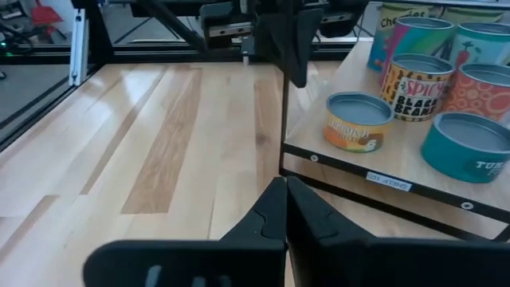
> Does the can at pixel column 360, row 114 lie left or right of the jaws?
Looks like right.
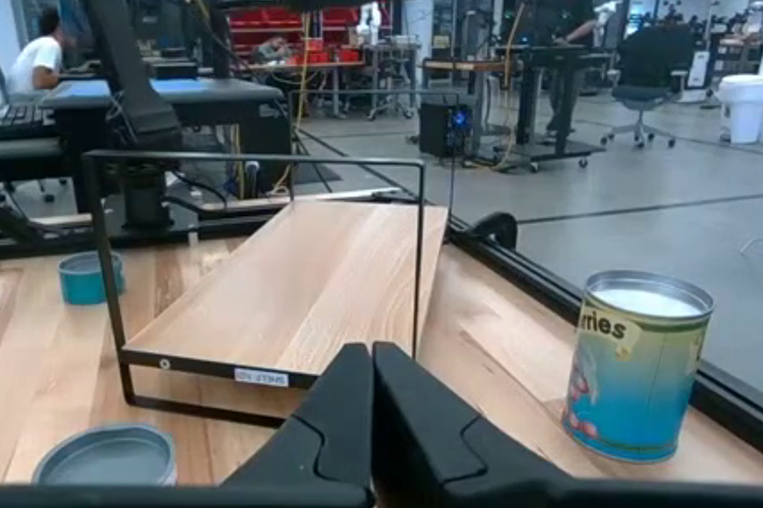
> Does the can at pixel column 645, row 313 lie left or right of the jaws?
Looks like right.
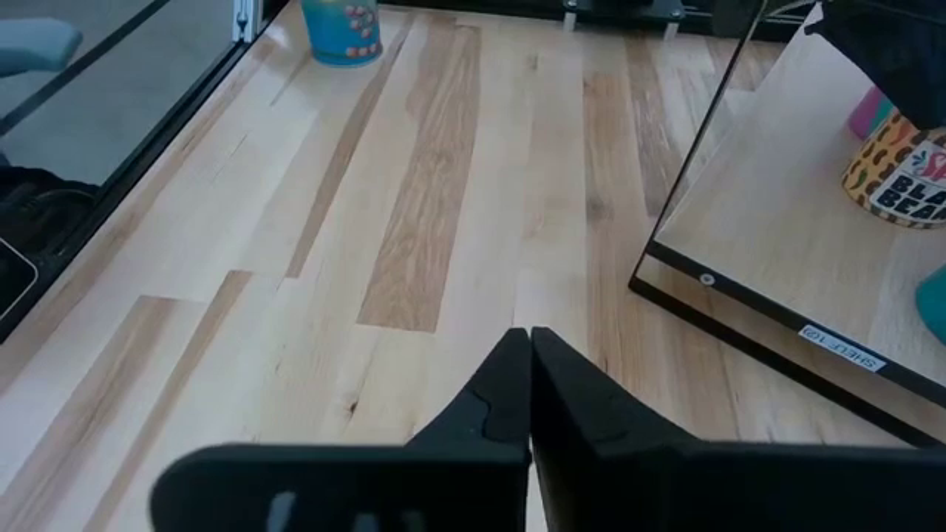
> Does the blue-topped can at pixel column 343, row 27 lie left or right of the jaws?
Looks like left.
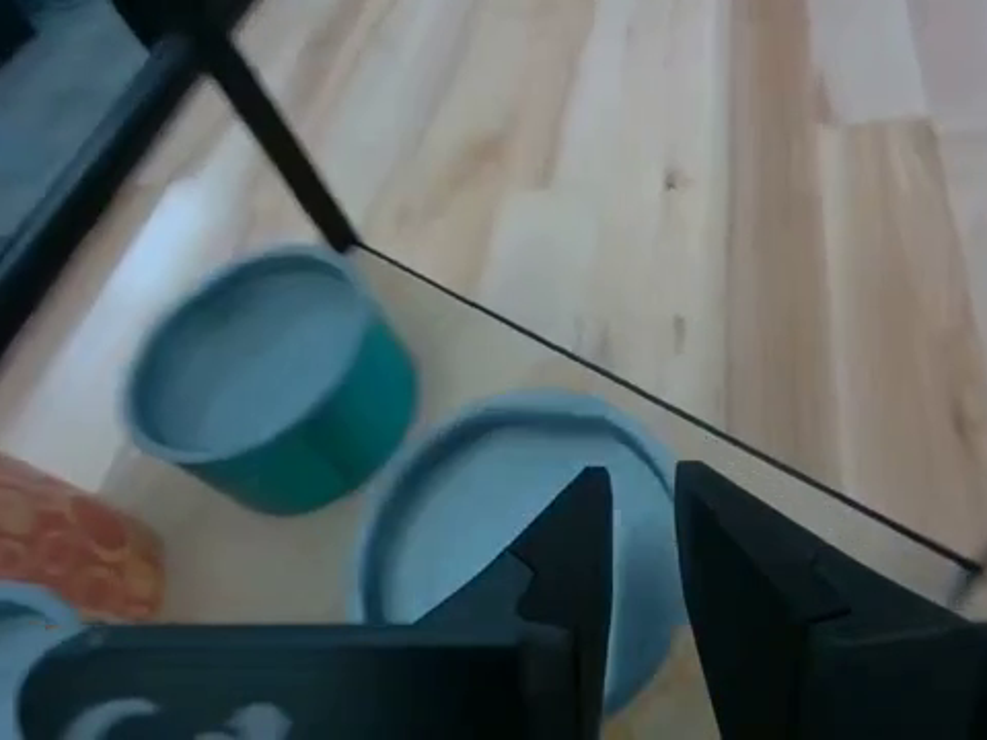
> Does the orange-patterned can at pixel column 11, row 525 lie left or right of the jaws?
Looks like left.
